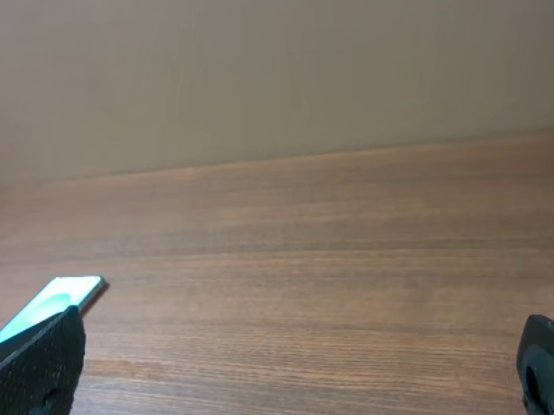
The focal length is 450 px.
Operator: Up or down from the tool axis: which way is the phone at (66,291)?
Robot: Down
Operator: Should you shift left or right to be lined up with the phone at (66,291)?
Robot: Left
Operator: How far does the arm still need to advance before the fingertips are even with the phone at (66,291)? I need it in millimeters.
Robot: Roughly 293 millimeters
